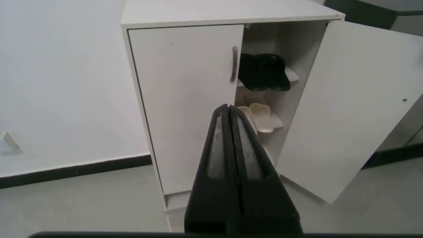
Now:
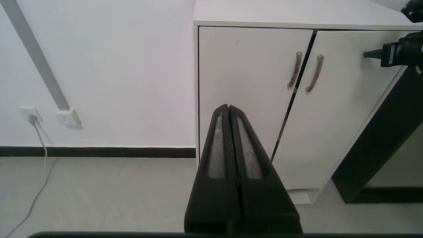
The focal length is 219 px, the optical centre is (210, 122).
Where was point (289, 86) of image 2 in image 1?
[232, 81]
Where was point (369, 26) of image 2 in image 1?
[293, 17]
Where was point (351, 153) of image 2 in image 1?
hidden
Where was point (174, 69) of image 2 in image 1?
[118, 76]
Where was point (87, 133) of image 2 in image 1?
[29, 157]
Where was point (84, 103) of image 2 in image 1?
[19, 124]
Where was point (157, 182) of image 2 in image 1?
[119, 196]
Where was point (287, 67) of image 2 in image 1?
[226, 63]
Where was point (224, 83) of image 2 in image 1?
[166, 85]
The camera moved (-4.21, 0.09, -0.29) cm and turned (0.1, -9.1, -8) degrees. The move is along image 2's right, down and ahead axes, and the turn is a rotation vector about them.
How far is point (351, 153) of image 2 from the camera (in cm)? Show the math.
Same point in image 1: hidden, so can't triangulate
Depth ≈ 91.4 cm
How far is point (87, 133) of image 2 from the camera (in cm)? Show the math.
Same point in image 1: (29, 157)
Lens distortion: small
Without the rotation = (29, 157) rotated by (-0.1, 9.1, 8) degrees = (78, 133)
Disparity in x = 78 − 87 = -9 px, too small to triangulate
Depth ≈ 101.9 cm
